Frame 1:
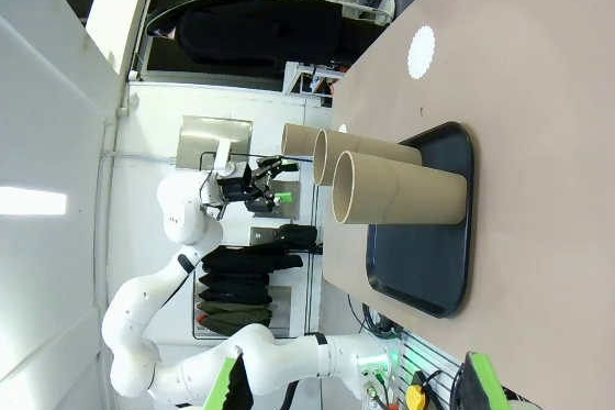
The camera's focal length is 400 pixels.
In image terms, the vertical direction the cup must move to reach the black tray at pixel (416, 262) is down.
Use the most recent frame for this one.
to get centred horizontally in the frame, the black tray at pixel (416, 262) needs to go left.
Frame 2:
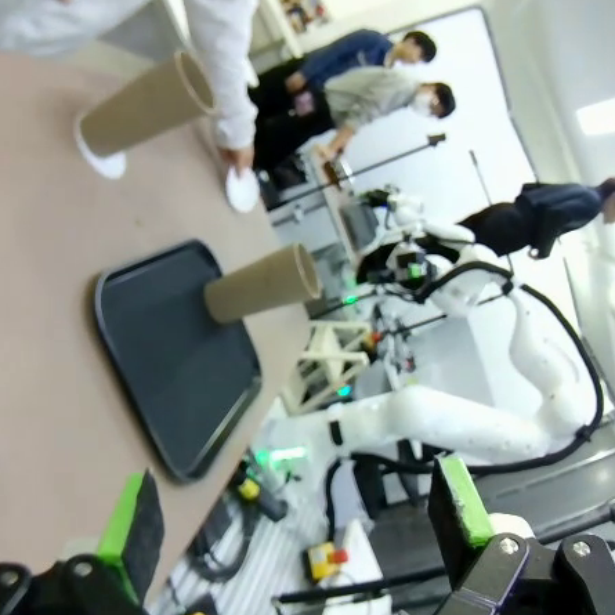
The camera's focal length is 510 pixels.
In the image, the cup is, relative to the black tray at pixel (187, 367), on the right.
